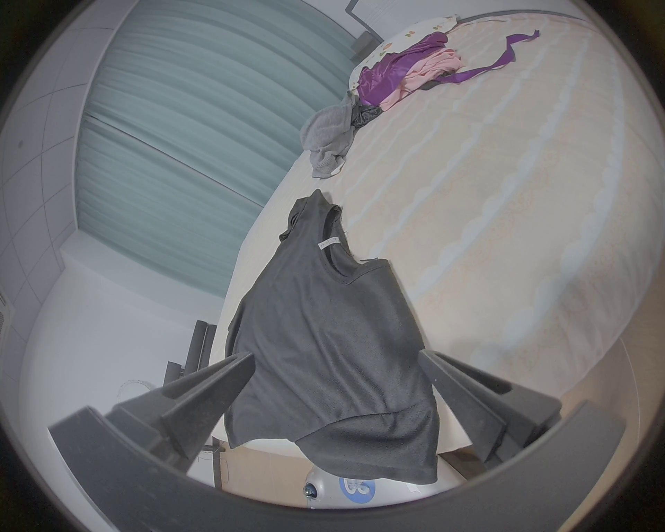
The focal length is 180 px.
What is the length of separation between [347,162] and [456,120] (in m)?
0.257

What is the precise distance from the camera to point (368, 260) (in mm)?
210

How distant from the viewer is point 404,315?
0.144 metres

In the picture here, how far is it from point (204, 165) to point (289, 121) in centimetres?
84.0

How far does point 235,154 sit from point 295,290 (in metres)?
1.598

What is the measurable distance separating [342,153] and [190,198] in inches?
71.28

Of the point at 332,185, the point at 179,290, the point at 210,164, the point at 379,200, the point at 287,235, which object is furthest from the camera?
the point at 179,290

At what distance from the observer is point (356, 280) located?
20.7cm

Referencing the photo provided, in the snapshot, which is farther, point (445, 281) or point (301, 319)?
point (301, 319)

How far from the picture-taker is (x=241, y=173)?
1411 mm

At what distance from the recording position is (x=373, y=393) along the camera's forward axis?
131mm

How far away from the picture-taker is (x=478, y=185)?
0.426ft

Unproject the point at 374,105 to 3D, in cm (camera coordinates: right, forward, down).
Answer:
(11.1, 36.4, -41.8)

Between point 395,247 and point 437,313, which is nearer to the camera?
point 437,313

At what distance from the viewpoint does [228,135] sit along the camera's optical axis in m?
1.163

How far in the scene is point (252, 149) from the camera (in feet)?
4.236

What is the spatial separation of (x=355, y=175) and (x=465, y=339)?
0.325 m

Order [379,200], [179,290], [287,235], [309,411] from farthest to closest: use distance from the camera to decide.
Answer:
[179,290], [287,235], [379,200], [309,411]

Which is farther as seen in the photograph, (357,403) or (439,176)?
(439,176)

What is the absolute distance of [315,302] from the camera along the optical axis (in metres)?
0.253

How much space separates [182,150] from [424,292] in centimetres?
199.7

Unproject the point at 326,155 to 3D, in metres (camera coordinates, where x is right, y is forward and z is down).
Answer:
(-0.013, 0.383, -0.259)

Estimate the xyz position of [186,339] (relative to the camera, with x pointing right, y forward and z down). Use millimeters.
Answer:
(-1862, 1814, 942)
